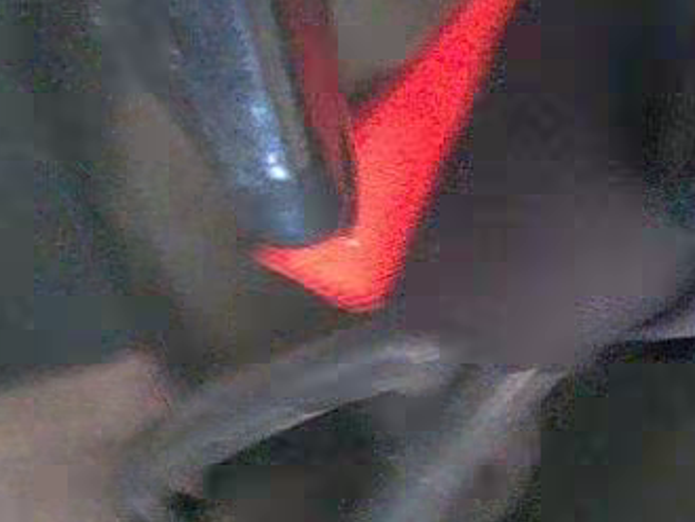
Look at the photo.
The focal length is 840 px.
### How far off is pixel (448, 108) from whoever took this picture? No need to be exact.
11 centimetres

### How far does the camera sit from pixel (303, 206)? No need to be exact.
8 centimetres

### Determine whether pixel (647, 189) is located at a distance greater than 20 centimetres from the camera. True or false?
False

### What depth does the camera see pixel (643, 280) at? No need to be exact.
11 centimetres

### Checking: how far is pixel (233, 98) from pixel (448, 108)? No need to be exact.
5 centimetres

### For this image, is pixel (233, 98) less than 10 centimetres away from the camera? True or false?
True

